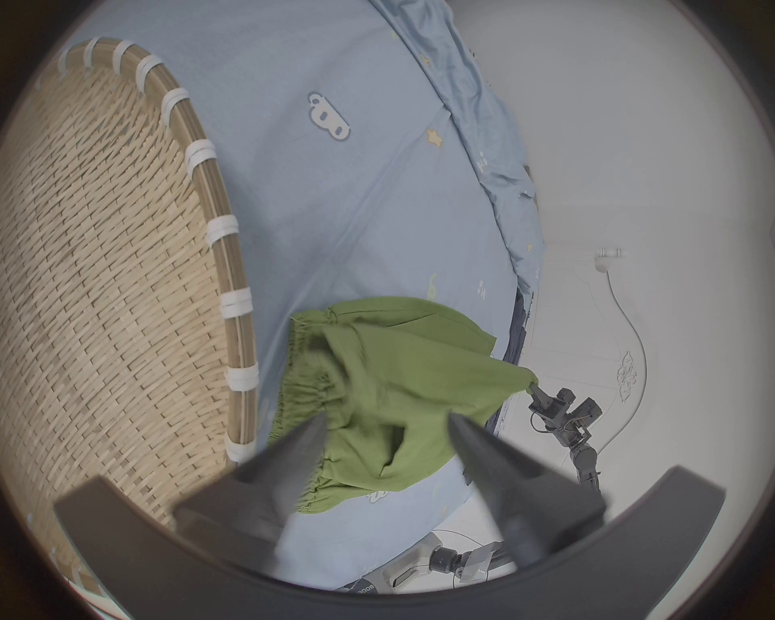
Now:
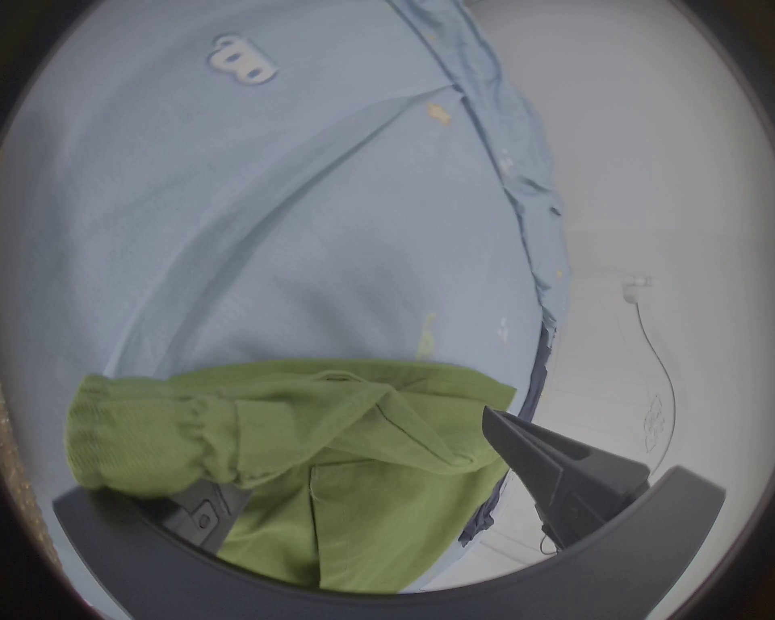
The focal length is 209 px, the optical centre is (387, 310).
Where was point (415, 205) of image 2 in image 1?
[423, 211]
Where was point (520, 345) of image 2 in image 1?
[497, 304]
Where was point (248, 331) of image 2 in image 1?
[359, 280]
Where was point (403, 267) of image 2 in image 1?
[419, 248]
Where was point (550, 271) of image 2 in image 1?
[521, 245]
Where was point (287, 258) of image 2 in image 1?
[372, 245]
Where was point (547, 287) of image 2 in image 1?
[520, 258]
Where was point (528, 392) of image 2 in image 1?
[508, 345]
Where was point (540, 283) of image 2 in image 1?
[513, 255]
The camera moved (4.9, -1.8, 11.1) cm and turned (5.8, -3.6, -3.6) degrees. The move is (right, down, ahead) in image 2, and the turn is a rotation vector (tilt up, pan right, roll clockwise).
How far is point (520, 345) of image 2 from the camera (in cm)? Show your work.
Match in image 1: (497, 304)
Lens distortion: too large to triangulate
Depth by eye ≈ 39.3 cm
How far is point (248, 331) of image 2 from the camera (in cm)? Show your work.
Match in image 1: (359, 280)
Lens distortion: too large to triangulate
Depth by eye ≈ 8.1 cm
